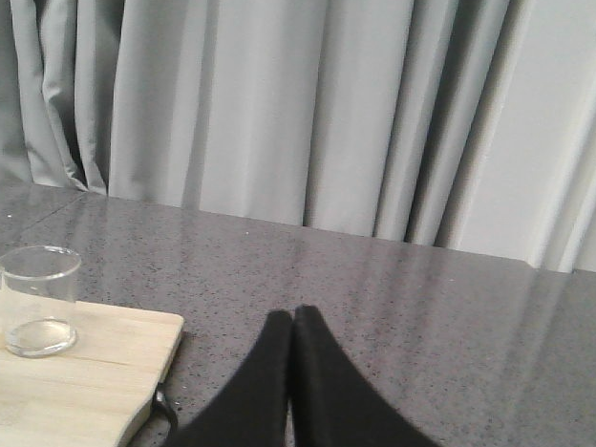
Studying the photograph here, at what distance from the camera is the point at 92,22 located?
23.98 inches

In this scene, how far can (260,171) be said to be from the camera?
68.8 cm

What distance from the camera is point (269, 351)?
0.09 meters

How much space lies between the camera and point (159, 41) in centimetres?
64.1

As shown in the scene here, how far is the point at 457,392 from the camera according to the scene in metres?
0.38

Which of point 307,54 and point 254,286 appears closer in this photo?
point 254,286

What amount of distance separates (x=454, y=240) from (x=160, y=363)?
0.53m

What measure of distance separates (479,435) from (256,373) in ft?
1.04

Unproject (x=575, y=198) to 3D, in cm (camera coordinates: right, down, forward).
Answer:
(40.8, -3.7, 69.3)

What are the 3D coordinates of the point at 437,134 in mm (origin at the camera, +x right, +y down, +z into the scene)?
(208, -133, 693)

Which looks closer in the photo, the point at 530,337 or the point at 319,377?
the point at 319,377

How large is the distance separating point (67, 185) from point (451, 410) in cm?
60.2

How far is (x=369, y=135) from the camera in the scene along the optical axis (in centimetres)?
67.1

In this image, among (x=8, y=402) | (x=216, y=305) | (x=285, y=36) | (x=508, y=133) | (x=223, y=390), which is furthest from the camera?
(x=508, y=133)

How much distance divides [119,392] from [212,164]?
46.0 cm

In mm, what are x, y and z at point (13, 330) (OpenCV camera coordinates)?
(-180, 68, 301)

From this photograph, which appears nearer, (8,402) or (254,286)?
(8,402)

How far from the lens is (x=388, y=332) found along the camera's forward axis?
1.493ft

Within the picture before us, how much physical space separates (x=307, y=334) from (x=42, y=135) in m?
0.69

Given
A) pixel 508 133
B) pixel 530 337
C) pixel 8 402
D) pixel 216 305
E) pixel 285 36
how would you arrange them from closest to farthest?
pixel 8 402 < pixel 216 305 < pixel 530 337 < pixel 285 36 < pixel 508 133

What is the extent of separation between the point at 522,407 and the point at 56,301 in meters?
0.35

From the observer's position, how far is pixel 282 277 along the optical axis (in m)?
0.53

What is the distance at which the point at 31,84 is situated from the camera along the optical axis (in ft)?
2.09
